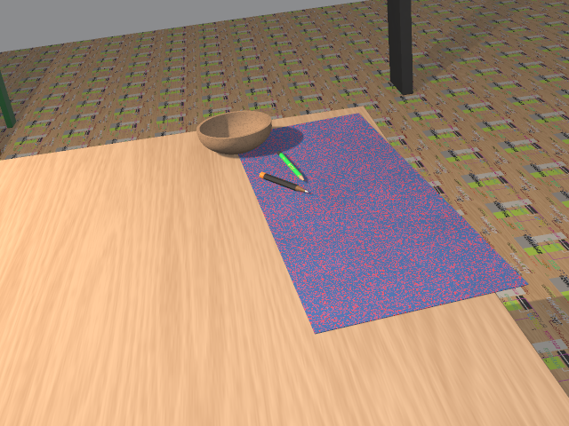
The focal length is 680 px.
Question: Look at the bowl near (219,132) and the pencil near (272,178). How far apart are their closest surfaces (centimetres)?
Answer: 8.0 centimetres.

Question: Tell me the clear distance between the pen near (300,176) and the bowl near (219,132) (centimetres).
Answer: 3.2 centimetres.

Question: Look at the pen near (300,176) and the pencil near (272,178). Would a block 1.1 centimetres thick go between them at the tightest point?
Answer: Yep.

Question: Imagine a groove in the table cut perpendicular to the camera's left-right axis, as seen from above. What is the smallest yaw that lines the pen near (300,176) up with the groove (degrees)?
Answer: 15°.

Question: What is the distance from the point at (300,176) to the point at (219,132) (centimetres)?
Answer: 23.3 centimetres.

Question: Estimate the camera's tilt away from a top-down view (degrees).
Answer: 62°.

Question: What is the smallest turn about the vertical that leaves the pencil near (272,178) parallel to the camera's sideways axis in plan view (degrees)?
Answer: 47°.

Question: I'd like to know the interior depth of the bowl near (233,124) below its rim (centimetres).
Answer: 3.8 centimetres.

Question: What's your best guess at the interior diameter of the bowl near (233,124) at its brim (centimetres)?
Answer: 11.4 centimetres.

